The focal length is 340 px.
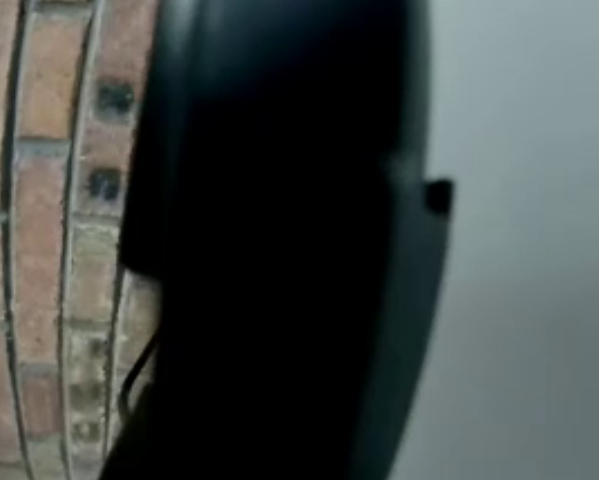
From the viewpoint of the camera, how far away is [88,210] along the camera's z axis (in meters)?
0.259

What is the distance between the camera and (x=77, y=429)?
0.301 meters

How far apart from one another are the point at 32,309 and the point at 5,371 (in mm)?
88

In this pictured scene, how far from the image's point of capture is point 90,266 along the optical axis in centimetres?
27.1

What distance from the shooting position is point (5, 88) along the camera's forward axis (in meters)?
0.202

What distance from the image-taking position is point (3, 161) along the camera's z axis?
21.3cm

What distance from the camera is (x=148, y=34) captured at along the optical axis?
24.8cm

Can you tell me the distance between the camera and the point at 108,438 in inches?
12.74

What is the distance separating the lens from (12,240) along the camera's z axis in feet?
0.752

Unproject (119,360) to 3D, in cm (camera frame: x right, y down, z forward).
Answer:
(-18.7, 12.5, 30.7)

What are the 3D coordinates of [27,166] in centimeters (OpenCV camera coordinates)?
(-21.6, -7.4, 22.5)

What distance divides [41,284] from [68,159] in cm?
12.0

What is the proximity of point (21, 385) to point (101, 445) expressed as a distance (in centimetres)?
13.8

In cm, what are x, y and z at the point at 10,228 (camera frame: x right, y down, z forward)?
(-24.4, -2.2, 22.7)

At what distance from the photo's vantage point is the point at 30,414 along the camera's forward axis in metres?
0.267
